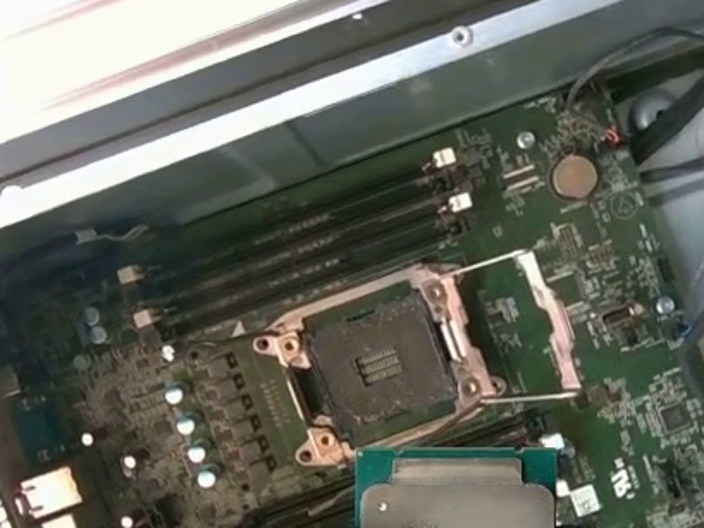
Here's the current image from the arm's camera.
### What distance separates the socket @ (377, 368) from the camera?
31.5 cm

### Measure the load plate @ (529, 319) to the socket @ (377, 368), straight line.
7.4 cm

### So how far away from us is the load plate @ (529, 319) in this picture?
31.2 cm

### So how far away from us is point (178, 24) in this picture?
34.8 cm

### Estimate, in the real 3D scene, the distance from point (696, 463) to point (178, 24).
33.0 cm

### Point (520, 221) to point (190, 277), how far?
15.5 cm

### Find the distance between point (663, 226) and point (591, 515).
14.5 cm

